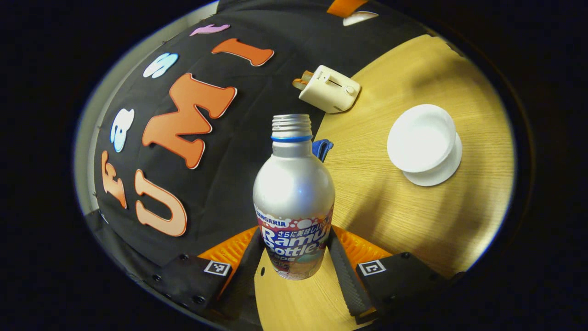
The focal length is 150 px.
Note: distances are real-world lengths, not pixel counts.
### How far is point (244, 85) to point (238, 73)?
6.9 cm

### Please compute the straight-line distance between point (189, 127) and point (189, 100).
12.3 cm

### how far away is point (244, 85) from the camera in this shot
43.6 cm

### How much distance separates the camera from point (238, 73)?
40.8 cm

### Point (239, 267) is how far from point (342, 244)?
8.1 cm

